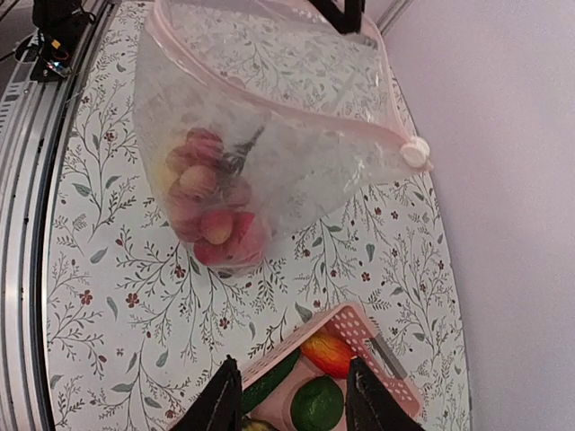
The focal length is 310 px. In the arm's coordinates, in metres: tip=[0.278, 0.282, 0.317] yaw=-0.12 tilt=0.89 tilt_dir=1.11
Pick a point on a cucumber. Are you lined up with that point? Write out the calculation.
Cucumber: at (254, 395)
Going straight down, the gripper lands at: (201, 340)
Error right in the picture ≈ 0.059 m
Error up in the picture ≈ -0.065 m
Picture right, in the arm's axes = (cos(yaw), sin(yaw)) = (cos(-0.12), sin(-0.12)) = (0.993, -0.120)
Picture up, in the arm's axes = (-sin(yaw), cos(yaw)) = (0.120, 0.993)
Move = error right × picture right + error up × picture up = 0.059 × (0.993, -0.120) + (-0.065) × (0.120, 0.993) = (0.051, -0.072) m
Goal = tip + move = (0.278, 0.282) + (0.051, -0.072) = (0.329, 0.210) m
Length of the move = √(0.051² + (-0.072)²) = 0.088 m
Lined up (within 0.02 m)? 0.088 ≥ 0.02, so no
